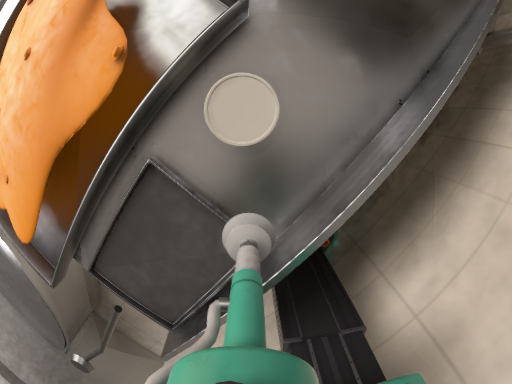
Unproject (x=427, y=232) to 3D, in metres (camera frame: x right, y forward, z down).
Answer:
(0.775, 0.814, 0.183)

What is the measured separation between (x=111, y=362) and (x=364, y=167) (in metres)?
2.456

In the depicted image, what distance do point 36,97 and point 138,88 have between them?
24.6cm

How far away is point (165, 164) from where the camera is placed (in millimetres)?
470

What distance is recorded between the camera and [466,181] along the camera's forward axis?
2.471ft

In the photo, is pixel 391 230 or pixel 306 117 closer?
pixel 306 117

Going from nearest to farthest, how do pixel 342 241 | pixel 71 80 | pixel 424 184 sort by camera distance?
1. pixel 71 80
2. pixel 424 184
3. pixel 342 241

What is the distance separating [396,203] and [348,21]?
1030 millimetres

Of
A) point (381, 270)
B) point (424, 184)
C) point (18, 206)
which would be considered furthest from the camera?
point (424, 184)

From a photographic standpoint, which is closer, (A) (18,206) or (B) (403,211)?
(A) (18,206)

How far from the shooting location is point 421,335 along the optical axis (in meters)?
0.533

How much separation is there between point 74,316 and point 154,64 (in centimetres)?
184.8

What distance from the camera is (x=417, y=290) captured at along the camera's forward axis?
2.226 feet

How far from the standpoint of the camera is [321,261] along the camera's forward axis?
98.7 centimetres

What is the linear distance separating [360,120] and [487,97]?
53.42 inches

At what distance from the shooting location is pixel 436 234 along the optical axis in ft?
2.505

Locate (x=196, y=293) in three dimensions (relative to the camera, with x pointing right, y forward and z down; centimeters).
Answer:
(-16.2, 56.4, 27.7)

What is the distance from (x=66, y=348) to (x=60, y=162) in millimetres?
1773

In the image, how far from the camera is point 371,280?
3.001 feet

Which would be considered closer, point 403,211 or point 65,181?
point 65,181

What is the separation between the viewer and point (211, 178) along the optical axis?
1.588 feet

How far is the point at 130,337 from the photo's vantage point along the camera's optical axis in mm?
1765

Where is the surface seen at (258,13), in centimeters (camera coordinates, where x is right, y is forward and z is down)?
(0.5, 38.5, -38.4)
